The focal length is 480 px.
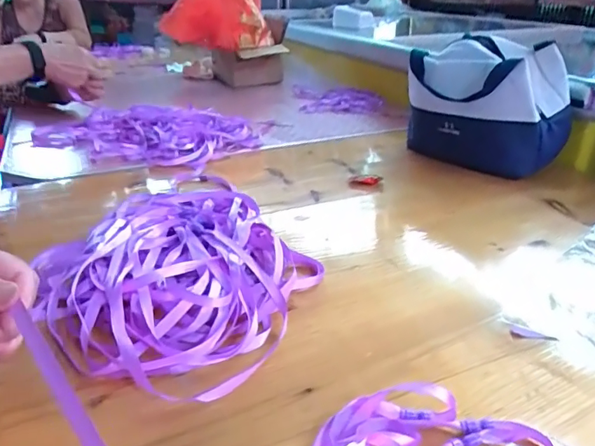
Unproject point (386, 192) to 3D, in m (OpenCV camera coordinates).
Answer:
(0.133, -0.046, 0.705)

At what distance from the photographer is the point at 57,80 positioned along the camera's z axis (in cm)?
101.2

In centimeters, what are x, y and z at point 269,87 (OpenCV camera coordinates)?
(-7.9, -38.6, 135.0)

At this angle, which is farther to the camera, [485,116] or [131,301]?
[485,116]

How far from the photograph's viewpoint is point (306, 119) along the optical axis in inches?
40.75

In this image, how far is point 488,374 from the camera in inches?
14.61

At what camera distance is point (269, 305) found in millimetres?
428

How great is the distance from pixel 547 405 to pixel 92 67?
101.3 cm

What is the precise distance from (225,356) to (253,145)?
0.545 meters

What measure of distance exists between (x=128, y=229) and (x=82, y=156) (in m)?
0.402

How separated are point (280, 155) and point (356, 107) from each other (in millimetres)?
331

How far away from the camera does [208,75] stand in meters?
1.477

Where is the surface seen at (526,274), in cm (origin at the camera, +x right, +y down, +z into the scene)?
(23.4, 5.2, 48.6)

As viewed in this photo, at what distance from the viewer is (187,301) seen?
0.398m

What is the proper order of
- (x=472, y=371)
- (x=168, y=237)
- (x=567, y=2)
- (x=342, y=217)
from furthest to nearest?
(x=567, y=2) > (x=342, y=217) > (x=168, y=237) > (x=472, y=371)

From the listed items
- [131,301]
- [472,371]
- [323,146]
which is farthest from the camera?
[323,146]

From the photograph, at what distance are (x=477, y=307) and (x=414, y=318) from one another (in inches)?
2.46

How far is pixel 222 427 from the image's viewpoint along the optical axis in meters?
0.326

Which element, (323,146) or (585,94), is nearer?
(585,94)

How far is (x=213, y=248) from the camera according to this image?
0.479 meters

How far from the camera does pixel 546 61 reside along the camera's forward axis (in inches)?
29.26

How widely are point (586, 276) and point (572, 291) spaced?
0.034 m

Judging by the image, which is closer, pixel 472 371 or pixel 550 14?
pixel 472 371
